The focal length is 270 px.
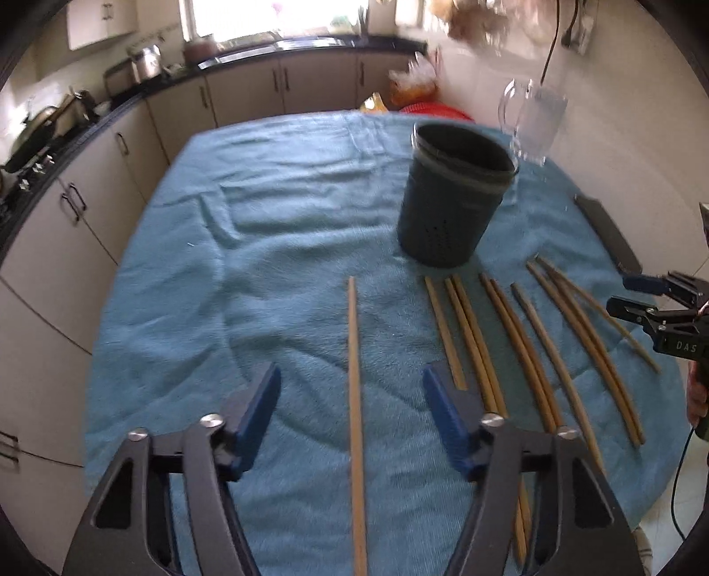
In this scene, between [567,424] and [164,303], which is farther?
[164,303]

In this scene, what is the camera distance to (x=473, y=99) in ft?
2.399

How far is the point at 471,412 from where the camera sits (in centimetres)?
7.8

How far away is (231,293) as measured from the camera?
20.3 centimetres

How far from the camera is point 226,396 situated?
0.158 m

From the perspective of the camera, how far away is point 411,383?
0.171m

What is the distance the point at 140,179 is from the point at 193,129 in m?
0.393

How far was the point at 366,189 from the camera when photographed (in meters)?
0.283

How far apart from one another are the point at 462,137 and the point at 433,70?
1.076 m

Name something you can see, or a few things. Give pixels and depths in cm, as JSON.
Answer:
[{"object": "dark holder", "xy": [452, 195], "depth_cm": 16.3}, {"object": "blue towel", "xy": [266, 247], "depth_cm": 23.0}]

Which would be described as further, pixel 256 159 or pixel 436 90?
pixel 436 90

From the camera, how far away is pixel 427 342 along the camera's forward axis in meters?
0.188

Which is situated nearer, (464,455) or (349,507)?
(464,455)

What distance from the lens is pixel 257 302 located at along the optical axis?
0.654 ft

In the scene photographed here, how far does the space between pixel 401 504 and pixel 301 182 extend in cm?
31.2

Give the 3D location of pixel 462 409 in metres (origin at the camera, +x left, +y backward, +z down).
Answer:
(-0.037, -0.080, 0.038)

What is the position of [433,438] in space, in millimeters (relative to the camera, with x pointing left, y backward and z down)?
(-51, -150, 91)

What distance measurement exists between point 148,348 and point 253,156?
282 mm
